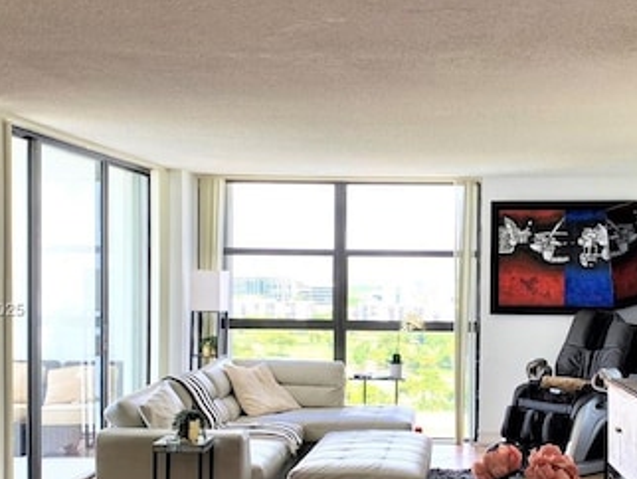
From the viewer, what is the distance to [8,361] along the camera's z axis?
518 cm

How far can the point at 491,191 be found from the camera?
26.3 feet

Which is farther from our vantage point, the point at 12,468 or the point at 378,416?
the point at 378,416

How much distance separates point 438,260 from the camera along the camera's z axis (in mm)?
8159

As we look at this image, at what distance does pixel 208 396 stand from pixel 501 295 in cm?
306

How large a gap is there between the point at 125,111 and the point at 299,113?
966 mm

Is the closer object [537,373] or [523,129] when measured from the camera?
[523,129]

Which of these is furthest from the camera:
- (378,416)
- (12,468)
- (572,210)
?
(572,210)

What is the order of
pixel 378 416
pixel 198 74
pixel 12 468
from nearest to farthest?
pixel 198 74 < pixel 12 468 < pixel 378 416

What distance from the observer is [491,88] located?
4.11 meters

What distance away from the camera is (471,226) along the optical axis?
8014mm

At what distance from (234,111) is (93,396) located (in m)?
2.88

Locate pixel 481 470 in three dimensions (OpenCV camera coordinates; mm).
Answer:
(444, 628, 2315)

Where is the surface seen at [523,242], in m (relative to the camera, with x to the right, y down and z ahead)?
(1.90, 0.03, 7.99)

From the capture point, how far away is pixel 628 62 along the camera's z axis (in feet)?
11.6

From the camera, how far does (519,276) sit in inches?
314

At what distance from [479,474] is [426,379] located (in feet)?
19.1

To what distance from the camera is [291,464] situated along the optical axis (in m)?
6.12

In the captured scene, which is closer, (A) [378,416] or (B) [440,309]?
(A) [378,416]

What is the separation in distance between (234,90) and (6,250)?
5.85 feet

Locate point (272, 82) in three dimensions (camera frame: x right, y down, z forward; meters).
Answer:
(-0.21, -0.72, 4.14)

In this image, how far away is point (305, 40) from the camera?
3371mm

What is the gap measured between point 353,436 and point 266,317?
257 cm
